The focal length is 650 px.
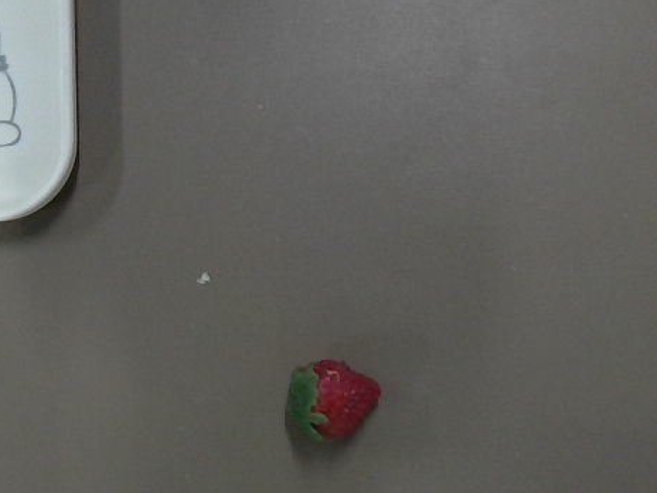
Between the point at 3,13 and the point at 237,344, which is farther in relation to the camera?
the point at 3,13

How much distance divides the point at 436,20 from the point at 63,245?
7.61 inches

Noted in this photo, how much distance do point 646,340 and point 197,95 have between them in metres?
0.219

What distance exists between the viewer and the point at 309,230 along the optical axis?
0.934 feet

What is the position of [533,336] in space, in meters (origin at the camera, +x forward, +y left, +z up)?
(0.276, -0.086, -0.038)

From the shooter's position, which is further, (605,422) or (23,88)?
(23,88)

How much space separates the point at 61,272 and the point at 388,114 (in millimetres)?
160

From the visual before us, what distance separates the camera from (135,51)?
297mm

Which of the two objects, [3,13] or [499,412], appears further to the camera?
[3,13]

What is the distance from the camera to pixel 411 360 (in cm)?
27.6

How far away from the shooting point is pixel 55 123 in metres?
0.293

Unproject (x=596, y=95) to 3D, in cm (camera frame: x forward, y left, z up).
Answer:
(28.7, -11.5, 6.5)

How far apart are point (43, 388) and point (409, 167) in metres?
0.187

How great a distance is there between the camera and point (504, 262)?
28.0 centimetres

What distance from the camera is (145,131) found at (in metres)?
0.293

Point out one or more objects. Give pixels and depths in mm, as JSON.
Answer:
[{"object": "bare desk", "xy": [538, 210], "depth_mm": 282}, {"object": "strawberry", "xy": [334, 403], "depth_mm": 247}]

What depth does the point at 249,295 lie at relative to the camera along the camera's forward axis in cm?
28.3

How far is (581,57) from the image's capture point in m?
0.289
